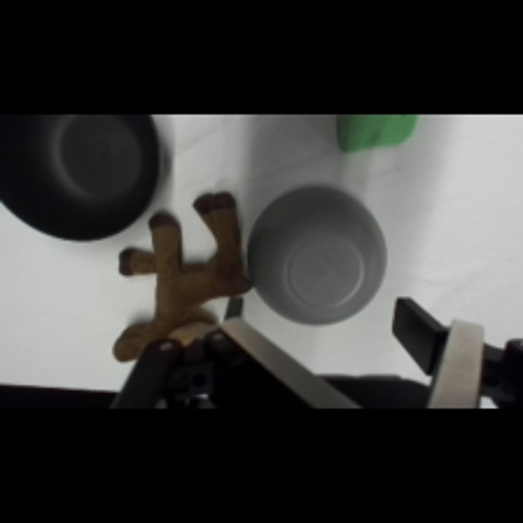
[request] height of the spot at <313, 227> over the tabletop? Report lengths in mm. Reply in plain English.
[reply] Its height is 57 mm.
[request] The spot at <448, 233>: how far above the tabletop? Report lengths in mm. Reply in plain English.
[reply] It's 0 mm up.
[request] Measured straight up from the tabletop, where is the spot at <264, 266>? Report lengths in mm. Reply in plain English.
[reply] It's 45 mm up.
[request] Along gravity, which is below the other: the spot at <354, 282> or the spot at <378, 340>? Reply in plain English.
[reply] It's the spot at <378, 340>.
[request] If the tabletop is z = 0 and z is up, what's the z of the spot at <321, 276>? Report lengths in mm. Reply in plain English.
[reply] Its height is 62 mm.
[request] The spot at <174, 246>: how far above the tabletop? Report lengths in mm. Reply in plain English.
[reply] It's 30 mm up.
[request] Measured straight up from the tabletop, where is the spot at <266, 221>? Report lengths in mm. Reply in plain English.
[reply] Its height is 21 mm.
